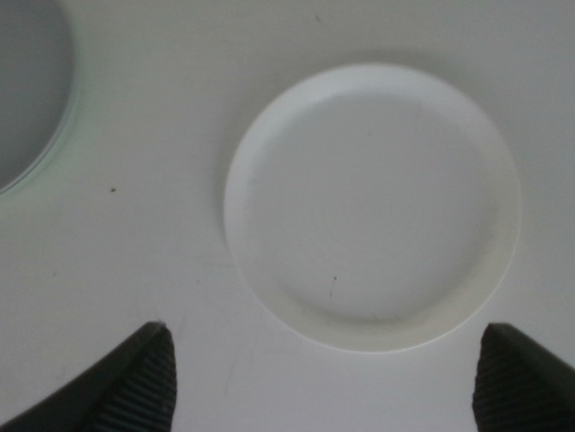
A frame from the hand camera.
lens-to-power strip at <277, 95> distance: not visible
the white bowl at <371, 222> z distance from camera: 35.2 centimetres
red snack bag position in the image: not in frame
